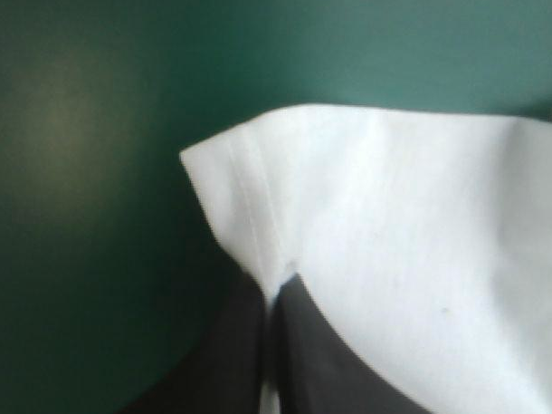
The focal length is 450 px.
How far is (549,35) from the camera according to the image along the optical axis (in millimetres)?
132

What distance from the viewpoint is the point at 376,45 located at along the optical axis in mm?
132

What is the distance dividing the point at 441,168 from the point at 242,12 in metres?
0.078

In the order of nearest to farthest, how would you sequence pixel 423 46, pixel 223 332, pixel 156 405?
pixel 156 405, pixel 223 332, pixel 423 46

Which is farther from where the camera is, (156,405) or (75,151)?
(75,151)

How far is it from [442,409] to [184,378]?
107 millimetres

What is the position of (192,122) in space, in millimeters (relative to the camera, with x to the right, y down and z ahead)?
(-26, -26, 137)

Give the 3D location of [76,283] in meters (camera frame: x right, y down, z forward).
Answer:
(-0.066, 0.025, 0.150)

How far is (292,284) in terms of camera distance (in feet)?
0.354

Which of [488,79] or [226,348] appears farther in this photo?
[488,79]

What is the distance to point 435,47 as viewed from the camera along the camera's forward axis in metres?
0.133

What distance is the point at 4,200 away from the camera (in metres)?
0.142

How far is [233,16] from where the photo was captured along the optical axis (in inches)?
5.10

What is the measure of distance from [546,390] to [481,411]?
2.2 cm

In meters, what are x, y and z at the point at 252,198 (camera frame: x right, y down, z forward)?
(-0.007, -0.003, 0.136)

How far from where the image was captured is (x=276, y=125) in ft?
0.448

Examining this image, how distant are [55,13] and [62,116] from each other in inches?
1.17

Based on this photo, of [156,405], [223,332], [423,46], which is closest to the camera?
[156,405]

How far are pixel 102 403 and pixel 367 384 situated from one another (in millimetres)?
124

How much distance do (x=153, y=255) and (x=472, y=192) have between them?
10.5 cm

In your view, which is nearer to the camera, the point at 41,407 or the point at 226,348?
the point at 226,348

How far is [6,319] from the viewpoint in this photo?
0.503ft

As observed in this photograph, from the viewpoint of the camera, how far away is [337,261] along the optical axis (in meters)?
0.143
